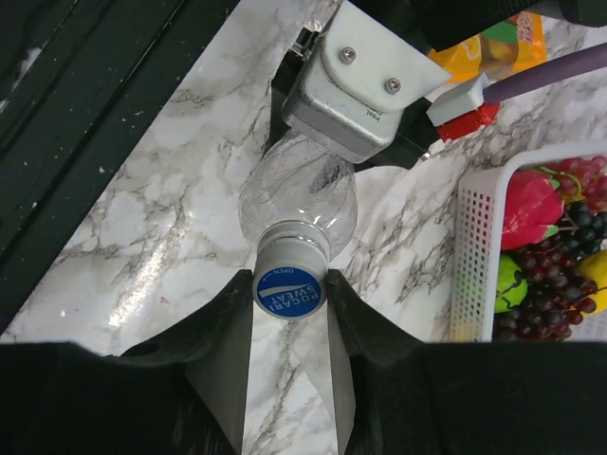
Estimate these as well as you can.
<question>How far apart are the fingertips and the orange foil snack packet (millimetres)?</question>
<answer>369 millimeters</answer>
<question>Still short of the bottle after the jaws advance 20 millimeters straight ahead? Return a boolean.</question>
<answer>True</answer>
<question>Is the bottle left or right of the gripper, and by how much (millimetres)?</question>
<answer>3 millimeters right</answer>
